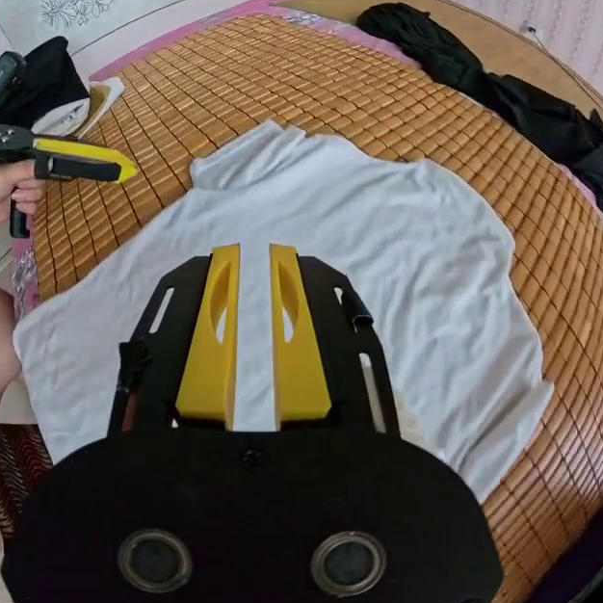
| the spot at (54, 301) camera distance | 284 mm |
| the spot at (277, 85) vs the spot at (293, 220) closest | the spot at (293, 220) |
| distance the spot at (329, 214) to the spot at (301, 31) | 668 mm |
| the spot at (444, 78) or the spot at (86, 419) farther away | the spot at (444, 78) |
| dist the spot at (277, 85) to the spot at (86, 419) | 639 mm |
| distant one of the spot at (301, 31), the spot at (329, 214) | the spot at (301, 31) |
